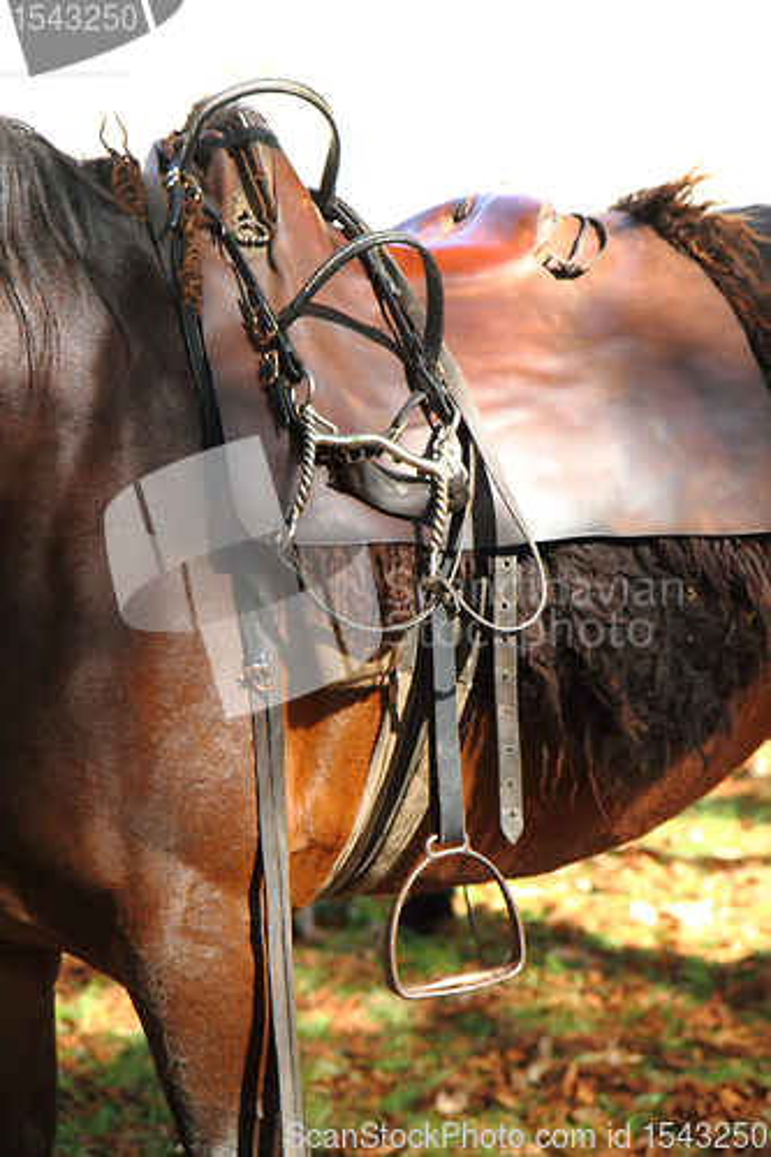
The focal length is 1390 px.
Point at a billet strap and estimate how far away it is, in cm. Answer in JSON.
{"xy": [445, 732], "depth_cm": 124.6}
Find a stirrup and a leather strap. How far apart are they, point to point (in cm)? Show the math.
Stirrup: at (461, 977), depth: about 131.8 cm
Leather strap: at (272, 852), depth: about 116.8 cm
Offset in the image plane: about 22.5 cm
Depth offset = 131.8 - 116.8 = 15.0 cm
Distance = sqrt(offset in the image plane^2 + depth offset^2) = sqrt(22.5^2 + 15.0^2) = 27.0 cm
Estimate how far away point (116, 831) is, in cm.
114.6
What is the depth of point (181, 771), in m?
1.151
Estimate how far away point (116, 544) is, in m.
1.144
